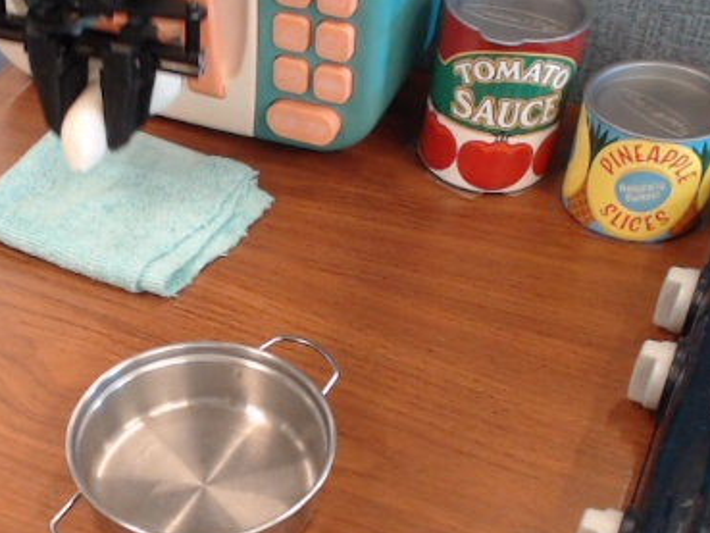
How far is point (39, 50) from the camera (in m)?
0.510
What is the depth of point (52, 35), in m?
0.508
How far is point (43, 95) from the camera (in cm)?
52.5
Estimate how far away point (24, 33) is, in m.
0.519
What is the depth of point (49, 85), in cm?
52.0
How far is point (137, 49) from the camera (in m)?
0.495
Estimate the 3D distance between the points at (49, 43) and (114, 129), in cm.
4.6
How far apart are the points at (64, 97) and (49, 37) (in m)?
0.032
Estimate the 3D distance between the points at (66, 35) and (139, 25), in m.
0.034
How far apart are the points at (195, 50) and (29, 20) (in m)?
0.075
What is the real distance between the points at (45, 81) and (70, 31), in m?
0.025
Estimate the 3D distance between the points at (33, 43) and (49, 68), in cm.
1.2
